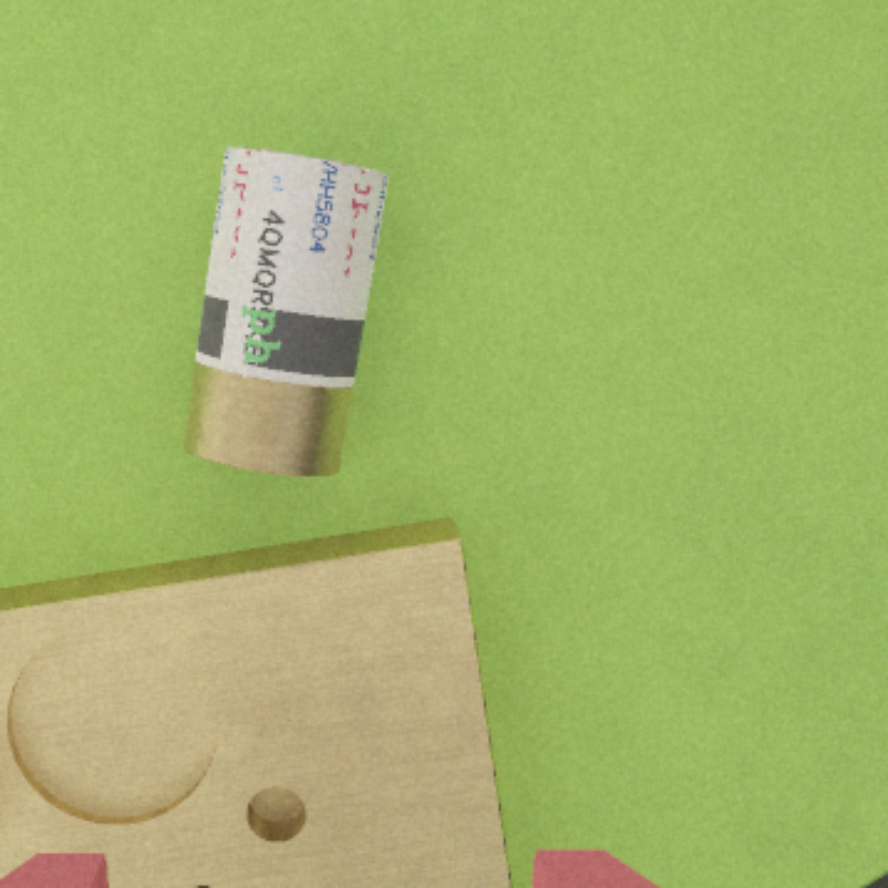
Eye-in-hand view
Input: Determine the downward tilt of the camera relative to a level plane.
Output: 81°
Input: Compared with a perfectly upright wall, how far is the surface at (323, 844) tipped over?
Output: 90°
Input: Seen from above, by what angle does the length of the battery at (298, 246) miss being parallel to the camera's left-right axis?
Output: 80°
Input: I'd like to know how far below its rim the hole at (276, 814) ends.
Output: 1.1cm
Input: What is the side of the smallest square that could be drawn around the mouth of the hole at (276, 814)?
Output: 1.3cm
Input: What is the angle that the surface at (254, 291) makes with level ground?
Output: 22°
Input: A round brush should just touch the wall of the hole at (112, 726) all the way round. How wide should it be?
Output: 4.5cm
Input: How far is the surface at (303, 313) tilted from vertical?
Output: 75°
